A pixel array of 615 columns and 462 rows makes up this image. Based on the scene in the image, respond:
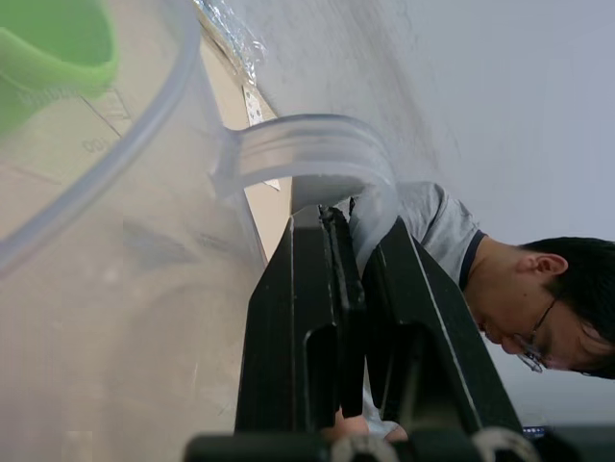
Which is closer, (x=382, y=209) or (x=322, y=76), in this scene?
(x=382, y=209)

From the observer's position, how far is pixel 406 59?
725mm

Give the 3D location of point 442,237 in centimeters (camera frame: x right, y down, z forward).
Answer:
(27.7, 2.1, 77.0)

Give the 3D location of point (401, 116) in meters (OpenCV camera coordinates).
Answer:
(0.200, -0.235, 0.803)

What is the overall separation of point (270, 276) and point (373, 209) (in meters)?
0.023

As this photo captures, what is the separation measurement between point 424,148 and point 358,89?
21.0cm

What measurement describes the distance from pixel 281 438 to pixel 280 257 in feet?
0.094

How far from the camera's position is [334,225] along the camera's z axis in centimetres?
7.4

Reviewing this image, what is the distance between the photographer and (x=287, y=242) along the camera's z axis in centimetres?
6.9

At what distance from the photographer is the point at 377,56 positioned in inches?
28.33

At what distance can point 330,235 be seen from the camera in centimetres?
7.2

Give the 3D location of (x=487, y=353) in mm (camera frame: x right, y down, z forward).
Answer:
(29, 20, 60)

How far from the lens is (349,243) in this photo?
7.1 centimetres

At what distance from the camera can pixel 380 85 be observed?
0.756 metres

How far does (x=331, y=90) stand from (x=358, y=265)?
737mm

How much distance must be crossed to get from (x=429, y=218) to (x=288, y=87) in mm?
392

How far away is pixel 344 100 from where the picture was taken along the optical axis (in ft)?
2.520

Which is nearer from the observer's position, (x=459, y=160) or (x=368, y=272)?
(x=368, y=272)

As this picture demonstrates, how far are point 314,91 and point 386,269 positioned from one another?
738 millimetres

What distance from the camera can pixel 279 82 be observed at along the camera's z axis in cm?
72.5
